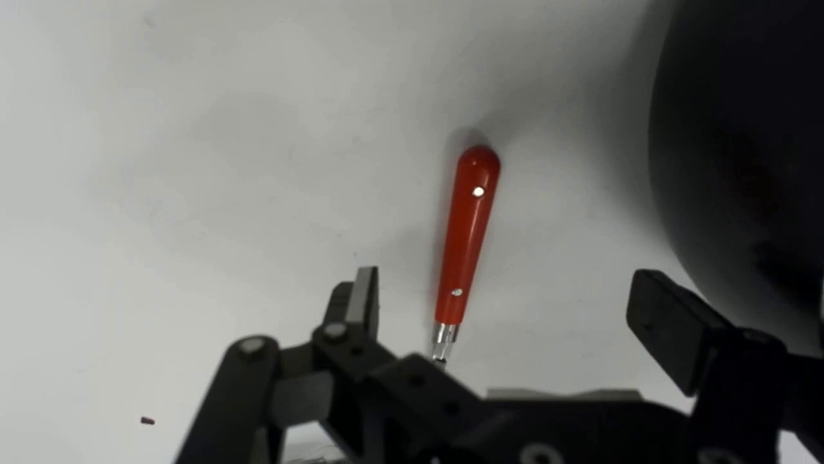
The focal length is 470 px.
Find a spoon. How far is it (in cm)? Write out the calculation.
Location: (467, 241)
Edge pixels: (442, 251), (478, 258)
Apparent span = sqrt((478 - 442)^2 + (258 - 251)^2) = 37 px
Real span: about 1.6 cm
Depth = focal length * real span / apparent span = 470 * 1.6 / 37 = 20.3 cm
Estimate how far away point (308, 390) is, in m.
0.113
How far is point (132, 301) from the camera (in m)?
0.213
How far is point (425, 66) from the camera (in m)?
0.178
